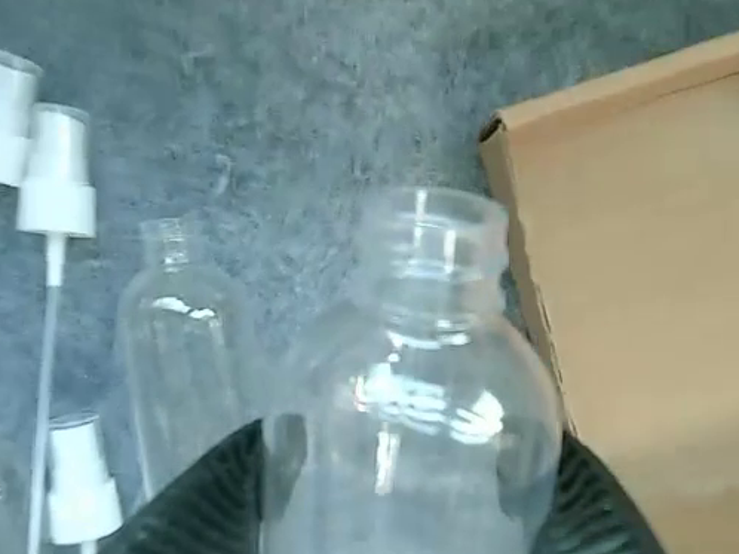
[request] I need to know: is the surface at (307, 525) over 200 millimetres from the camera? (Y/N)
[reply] N
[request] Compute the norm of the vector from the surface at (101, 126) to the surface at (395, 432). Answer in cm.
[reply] Roughly 18.0 centimetres in a straight line.
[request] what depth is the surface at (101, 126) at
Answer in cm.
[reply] About 23.6 centimetres from the camera.
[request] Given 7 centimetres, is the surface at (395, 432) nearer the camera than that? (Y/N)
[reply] N
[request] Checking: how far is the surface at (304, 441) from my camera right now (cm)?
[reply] Estimated at 11.0 centimetres.
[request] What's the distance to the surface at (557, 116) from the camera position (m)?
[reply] The surface at (557, 116) sits about 0.194 metres away.
